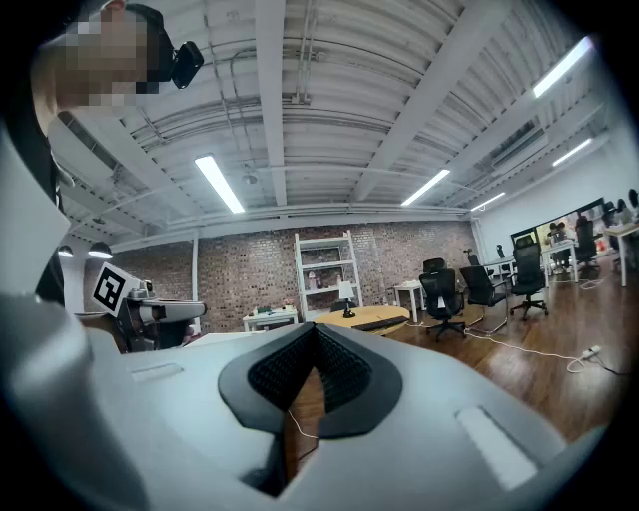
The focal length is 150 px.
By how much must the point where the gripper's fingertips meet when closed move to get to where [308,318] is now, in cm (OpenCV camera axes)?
(-16.5, 103.8, 212.5)

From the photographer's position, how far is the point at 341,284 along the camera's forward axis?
1.58 m

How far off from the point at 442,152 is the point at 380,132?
4.678ft

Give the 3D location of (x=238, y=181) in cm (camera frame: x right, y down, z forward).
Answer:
(-140.0, -118.6, 229.3)

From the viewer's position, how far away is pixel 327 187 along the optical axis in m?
2.95

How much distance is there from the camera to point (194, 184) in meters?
2.02

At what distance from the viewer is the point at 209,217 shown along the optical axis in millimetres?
2435

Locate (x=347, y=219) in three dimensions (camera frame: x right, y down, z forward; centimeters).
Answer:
(68.2, -71.9, 346.8)

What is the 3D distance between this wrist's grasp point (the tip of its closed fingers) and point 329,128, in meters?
2.23

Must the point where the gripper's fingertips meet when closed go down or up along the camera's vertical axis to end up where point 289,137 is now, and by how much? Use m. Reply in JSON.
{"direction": "up", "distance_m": 1.527}

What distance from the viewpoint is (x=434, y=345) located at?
1.57 m

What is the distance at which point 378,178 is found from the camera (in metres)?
2.34

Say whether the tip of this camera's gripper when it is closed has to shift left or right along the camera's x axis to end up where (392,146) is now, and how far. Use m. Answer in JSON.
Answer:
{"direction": "right", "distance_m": 1.040}

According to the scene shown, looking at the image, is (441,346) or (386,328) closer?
(386,328)

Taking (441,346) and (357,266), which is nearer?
(441,346)

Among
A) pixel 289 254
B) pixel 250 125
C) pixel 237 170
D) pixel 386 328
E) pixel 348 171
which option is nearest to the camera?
pixel 386 328

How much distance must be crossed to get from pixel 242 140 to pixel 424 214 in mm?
4789

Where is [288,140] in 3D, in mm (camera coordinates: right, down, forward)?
(-413, -1461, 1730)

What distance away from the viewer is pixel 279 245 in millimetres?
3076

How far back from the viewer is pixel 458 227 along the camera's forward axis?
163.11 inches

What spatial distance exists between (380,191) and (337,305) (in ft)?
9.12

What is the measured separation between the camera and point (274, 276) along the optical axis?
2.91m

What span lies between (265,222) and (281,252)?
0.75m

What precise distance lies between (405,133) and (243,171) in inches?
85.79

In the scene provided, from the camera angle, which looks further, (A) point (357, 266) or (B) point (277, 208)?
(A) point (357, 266)

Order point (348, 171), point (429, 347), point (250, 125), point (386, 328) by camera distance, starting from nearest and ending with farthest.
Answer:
1. point (386, 328)
2. point (250, 125)
3. point (429, 347)
4. point (348, 171)

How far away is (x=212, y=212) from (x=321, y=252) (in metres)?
2.66
